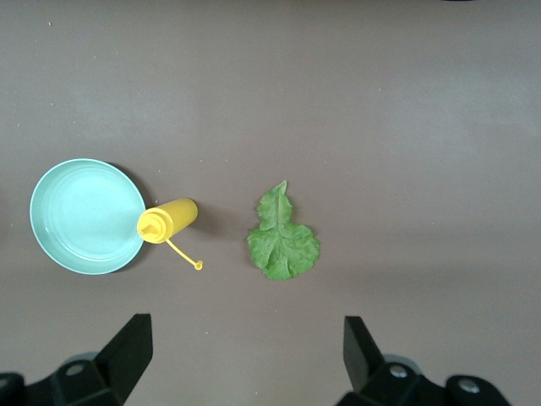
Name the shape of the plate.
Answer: Round
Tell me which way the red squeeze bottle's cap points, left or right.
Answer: The squeeze bottle is yellow, not red, and its cap points left.
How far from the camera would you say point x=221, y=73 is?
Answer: 53.1 cm
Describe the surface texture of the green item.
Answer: It has visible veins and a slightly crinkled surface.
